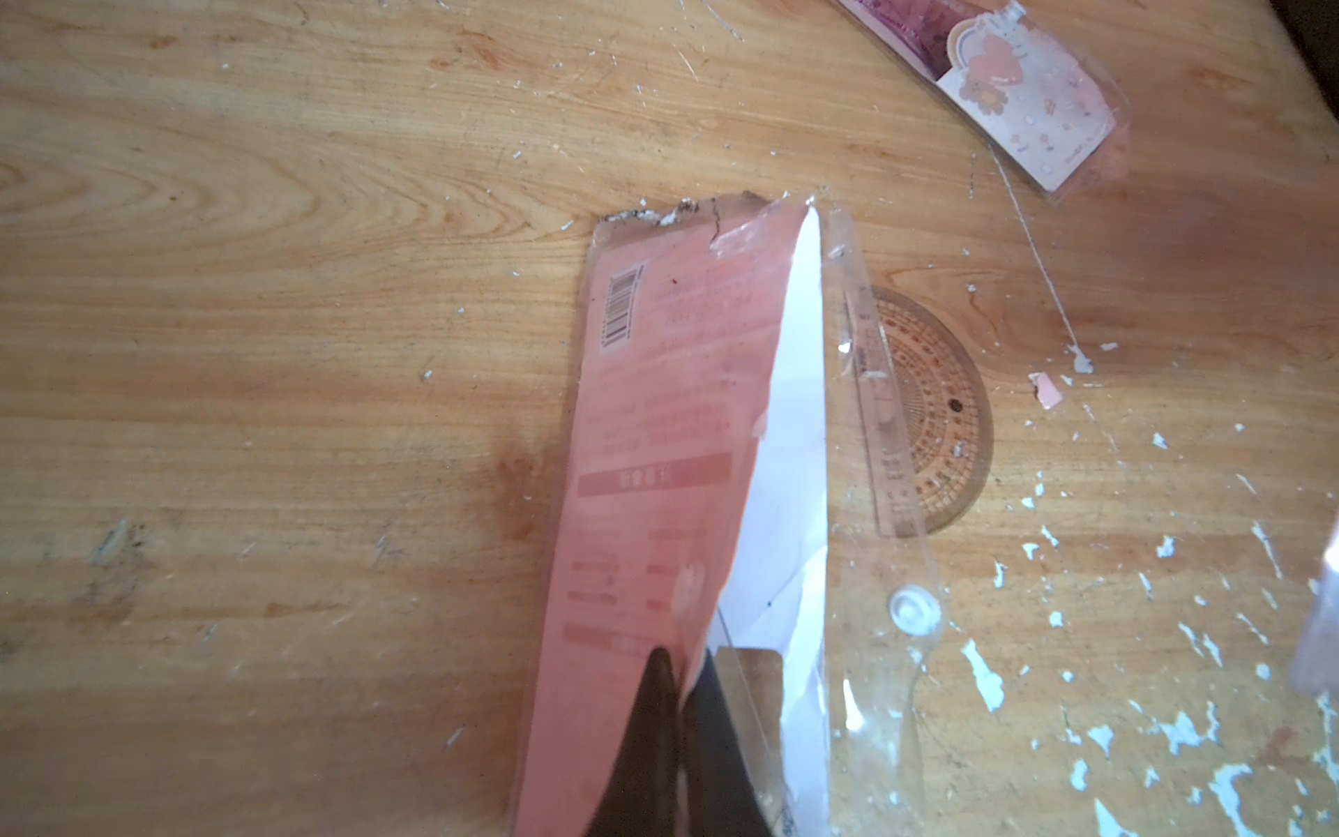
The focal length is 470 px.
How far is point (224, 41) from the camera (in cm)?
18.2
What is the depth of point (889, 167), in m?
0.228
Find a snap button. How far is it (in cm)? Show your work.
Position in the image: (916, 612)
Edges: (894, 592), (935, 630)
Apparent size = √((935 - 894)² + (630 - 592)²) = 56 px
Actual size ≈ 1.8 cm
Distance = focal length · actual size / apparent size = 470 · 1.8 / 56 = 15.1 cm
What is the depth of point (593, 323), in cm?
16.6
